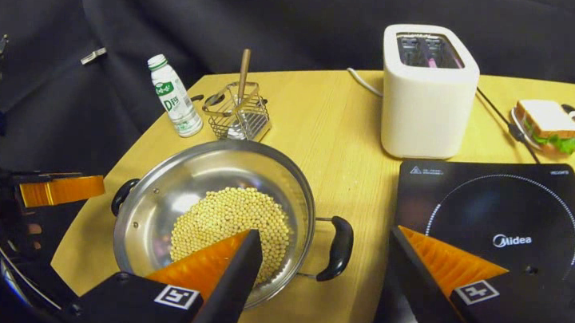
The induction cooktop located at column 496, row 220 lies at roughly 8 inches from the camera.
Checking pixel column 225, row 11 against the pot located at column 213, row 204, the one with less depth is the pot located at column 213, row 204.
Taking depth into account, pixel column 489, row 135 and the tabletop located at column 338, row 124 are 12 inches apart.
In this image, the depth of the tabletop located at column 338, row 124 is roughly 19 inches.
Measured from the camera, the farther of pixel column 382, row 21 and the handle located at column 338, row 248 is pixel column 382, row 21.
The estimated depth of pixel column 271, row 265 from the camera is 12 inches.
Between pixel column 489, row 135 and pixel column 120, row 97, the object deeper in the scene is pixel column 120, row 97.
